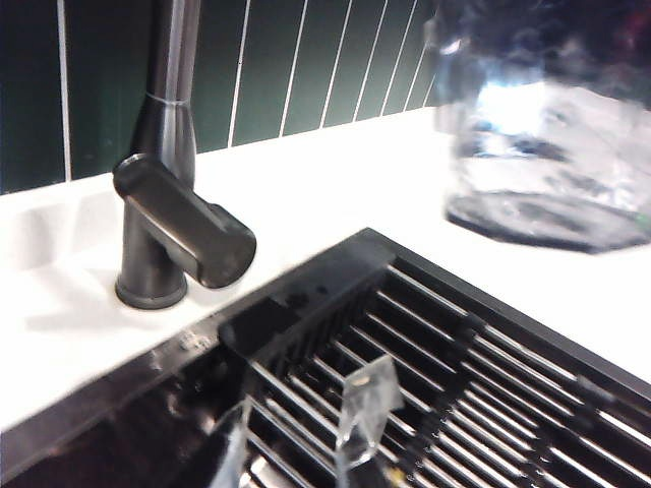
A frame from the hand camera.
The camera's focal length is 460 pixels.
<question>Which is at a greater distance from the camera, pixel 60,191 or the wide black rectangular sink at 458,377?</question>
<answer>the wide black rectangular sink at 458,377</answer>
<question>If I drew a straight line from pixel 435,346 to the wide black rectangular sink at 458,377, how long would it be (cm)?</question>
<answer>3.5 centimetres</answer>
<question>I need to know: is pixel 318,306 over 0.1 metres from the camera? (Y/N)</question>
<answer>Y</answer>
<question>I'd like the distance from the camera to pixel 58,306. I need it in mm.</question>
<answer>298 millimetres</answer>
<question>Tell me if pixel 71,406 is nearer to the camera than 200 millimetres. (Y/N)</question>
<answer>N</answer>
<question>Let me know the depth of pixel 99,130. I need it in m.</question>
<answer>0.323 metres</answer>
